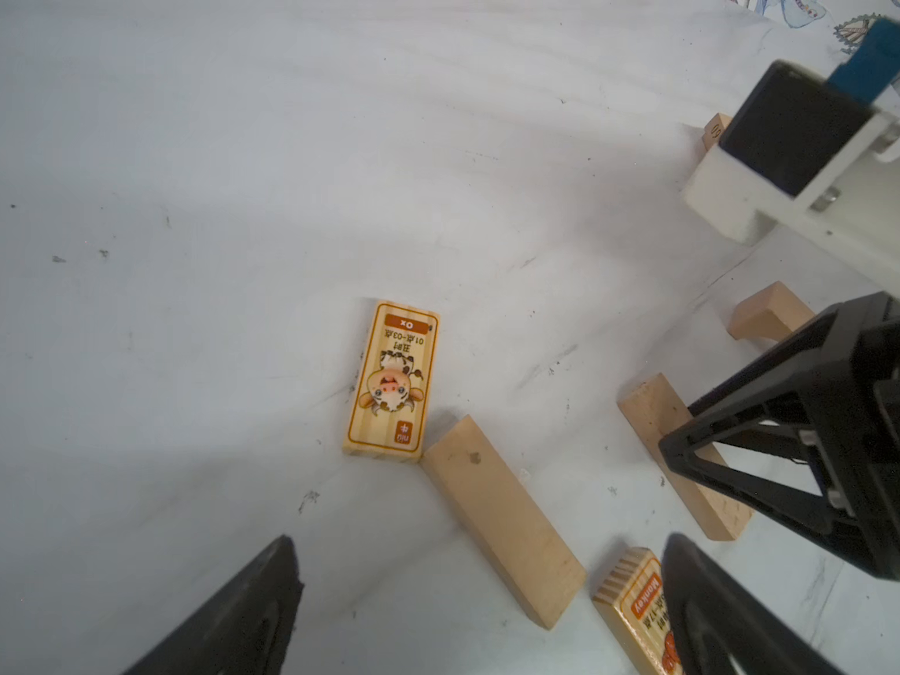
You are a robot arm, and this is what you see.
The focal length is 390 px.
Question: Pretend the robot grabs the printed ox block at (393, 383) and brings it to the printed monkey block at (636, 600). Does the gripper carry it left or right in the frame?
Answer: Right

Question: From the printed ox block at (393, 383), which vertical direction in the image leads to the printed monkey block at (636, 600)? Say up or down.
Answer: Down

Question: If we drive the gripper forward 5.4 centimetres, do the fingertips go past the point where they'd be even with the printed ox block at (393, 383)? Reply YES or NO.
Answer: NO

